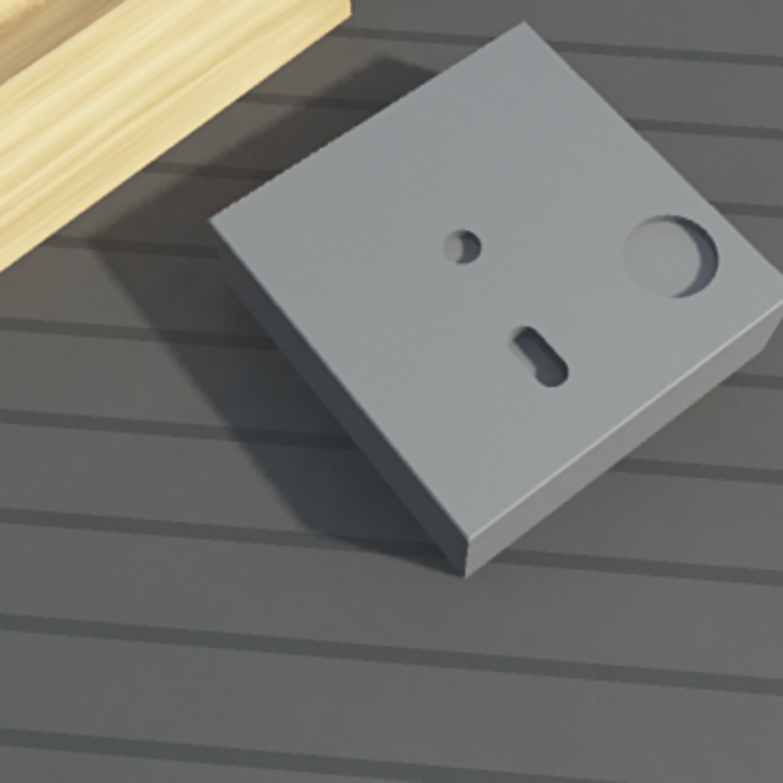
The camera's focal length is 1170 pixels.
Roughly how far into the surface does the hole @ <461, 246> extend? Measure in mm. 3
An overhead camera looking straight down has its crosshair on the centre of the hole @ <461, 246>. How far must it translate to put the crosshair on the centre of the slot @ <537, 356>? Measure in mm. 31
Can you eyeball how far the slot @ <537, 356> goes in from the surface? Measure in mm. 6
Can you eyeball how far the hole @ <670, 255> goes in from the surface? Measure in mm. 3
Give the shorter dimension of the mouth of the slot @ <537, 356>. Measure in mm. 8
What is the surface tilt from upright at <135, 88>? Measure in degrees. 0
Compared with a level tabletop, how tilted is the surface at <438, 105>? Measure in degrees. 0
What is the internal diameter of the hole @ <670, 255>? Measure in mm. 21
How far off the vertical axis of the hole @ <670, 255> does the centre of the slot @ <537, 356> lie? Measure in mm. 39
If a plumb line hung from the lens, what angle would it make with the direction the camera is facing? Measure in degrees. 23
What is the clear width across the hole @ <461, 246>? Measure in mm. 9
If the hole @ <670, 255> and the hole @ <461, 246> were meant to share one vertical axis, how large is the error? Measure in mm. 46
